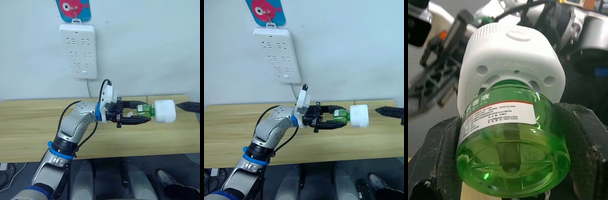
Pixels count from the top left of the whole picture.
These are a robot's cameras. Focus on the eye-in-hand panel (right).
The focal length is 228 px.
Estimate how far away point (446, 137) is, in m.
0.082
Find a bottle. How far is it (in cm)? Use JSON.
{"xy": [509, 144], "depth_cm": 8.1}
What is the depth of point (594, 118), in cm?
7.9
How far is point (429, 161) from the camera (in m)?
0.068
